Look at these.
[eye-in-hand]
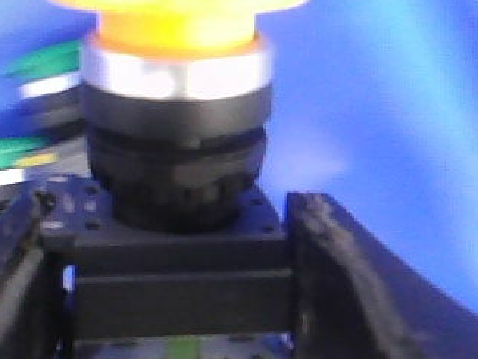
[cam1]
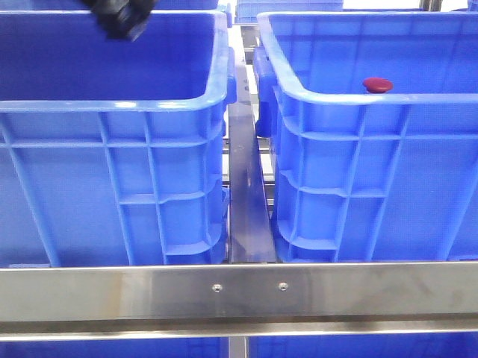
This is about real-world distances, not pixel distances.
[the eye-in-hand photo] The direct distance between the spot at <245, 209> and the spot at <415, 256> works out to 4.0 inches.
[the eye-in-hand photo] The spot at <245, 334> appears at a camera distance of 4.3 inches.
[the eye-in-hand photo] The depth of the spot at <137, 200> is 4.1 inches.
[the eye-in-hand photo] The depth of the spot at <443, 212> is 7.2 inches.
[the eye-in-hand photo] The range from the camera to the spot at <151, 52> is 3.9 inches.
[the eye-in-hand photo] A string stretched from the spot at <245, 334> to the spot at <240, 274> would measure 0.4 inches.
